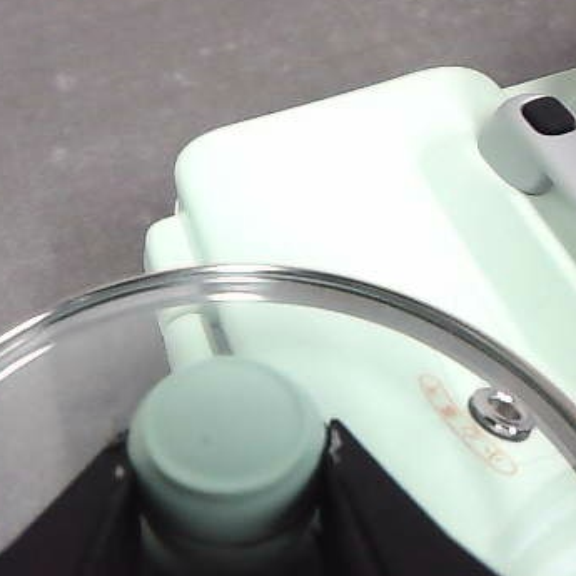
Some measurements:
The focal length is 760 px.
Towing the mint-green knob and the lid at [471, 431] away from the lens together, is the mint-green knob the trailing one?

yes

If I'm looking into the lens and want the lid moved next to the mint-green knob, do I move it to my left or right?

right

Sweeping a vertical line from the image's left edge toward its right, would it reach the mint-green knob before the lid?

yes

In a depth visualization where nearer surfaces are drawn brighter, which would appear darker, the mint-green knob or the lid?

the lid

